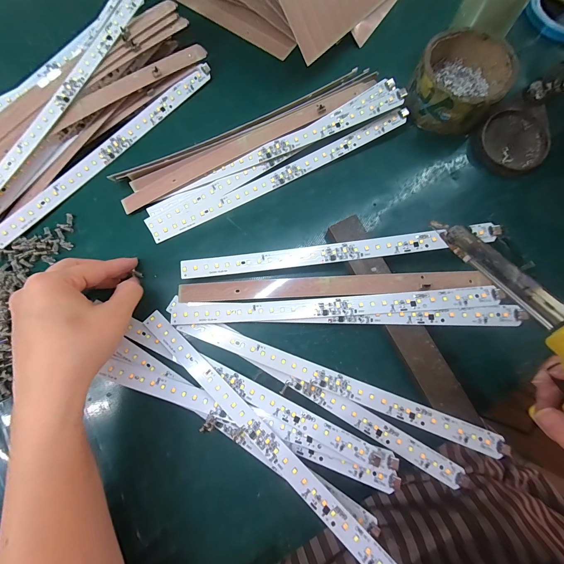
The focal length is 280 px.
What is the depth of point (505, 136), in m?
0.272
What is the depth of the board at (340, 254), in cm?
25.6
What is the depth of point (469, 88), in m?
0.259
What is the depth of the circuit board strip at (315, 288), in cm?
25.5
